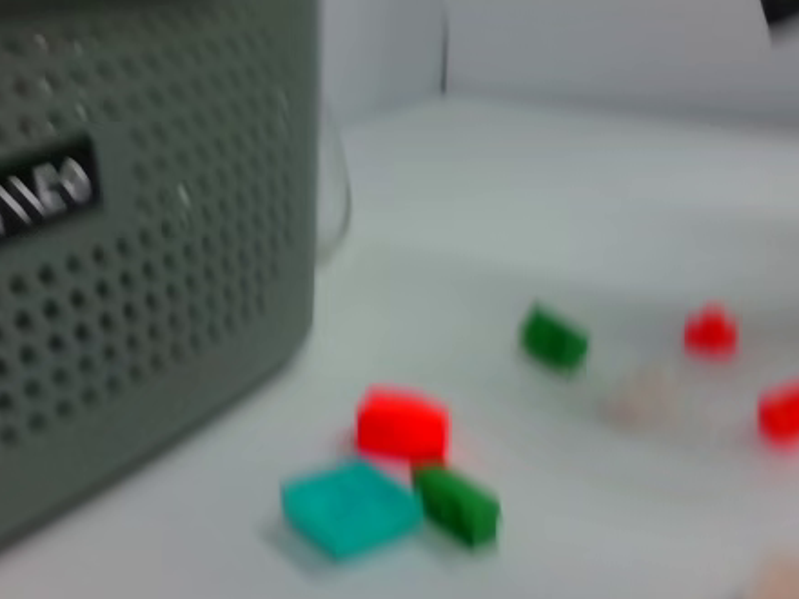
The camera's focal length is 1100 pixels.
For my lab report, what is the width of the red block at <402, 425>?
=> about 0.031 m
